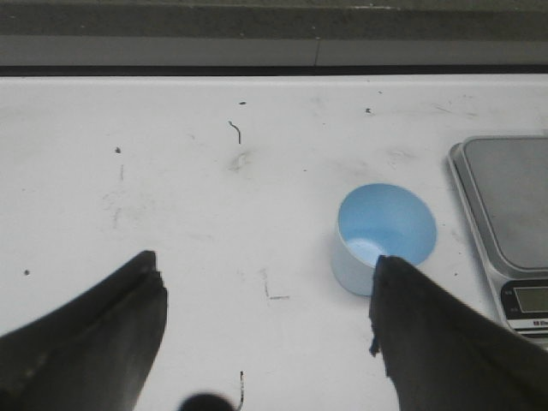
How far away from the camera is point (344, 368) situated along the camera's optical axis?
33.3 cm

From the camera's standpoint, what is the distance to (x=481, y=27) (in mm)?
469

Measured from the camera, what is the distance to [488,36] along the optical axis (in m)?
0.48

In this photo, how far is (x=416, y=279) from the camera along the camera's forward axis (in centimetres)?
9.6

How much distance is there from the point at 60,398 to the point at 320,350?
0.976 feet

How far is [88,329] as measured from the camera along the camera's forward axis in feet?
0.25

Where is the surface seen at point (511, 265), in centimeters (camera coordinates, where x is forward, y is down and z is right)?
(34.9, 6.5, 19.5)

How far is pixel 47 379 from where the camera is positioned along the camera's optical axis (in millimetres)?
64

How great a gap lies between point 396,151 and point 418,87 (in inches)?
4.29

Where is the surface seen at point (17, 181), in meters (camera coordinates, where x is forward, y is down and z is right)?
(0.412, -0.004, -0.250)

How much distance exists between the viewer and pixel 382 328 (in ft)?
0.36

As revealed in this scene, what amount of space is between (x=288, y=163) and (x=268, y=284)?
0.14 metres

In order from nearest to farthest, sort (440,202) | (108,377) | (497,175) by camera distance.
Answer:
(108,377), (497,175), (440,202)

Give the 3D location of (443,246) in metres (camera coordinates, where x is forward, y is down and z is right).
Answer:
(0.398, 0.056, 0.159)

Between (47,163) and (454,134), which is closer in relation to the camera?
(47,163)

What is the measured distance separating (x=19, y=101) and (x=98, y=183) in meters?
0.15

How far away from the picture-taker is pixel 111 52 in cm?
48.2

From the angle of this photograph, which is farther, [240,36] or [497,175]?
[240,36]

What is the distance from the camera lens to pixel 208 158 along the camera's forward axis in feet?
1.44

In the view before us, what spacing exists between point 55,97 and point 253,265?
302mm

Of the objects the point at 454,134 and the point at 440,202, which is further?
the point at 454,134

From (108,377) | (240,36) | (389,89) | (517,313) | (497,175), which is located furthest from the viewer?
(389,89)

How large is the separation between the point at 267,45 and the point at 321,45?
0.206 feet
